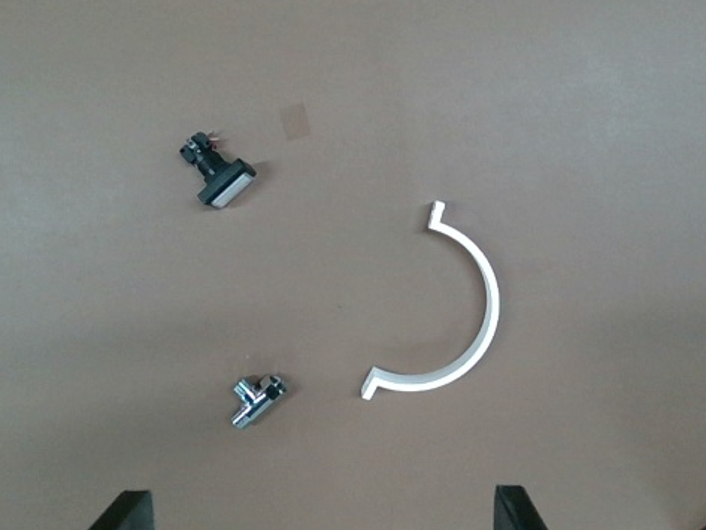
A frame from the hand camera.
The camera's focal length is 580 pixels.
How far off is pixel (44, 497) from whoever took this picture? 57.3 cm
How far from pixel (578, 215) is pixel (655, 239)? 7.8 cm
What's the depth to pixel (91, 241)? 54.4 cm
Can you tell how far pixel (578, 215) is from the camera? 53.4 cm
